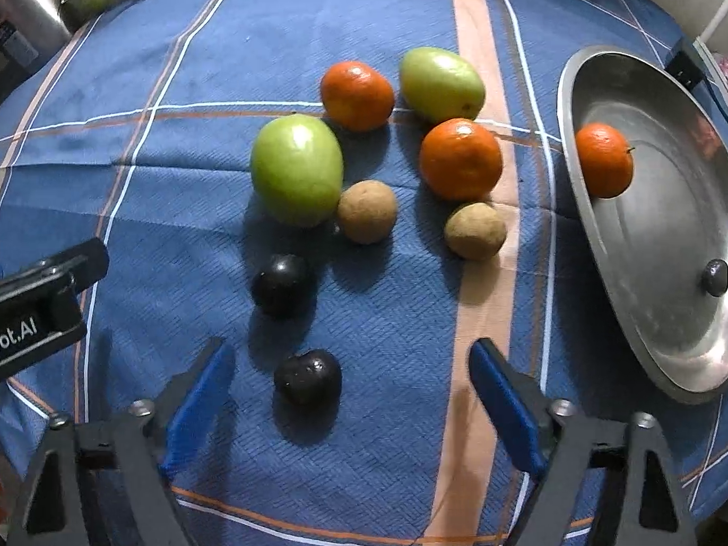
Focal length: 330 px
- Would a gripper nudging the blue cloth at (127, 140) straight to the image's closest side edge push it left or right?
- Left
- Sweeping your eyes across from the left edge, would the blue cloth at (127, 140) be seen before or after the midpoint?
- Before
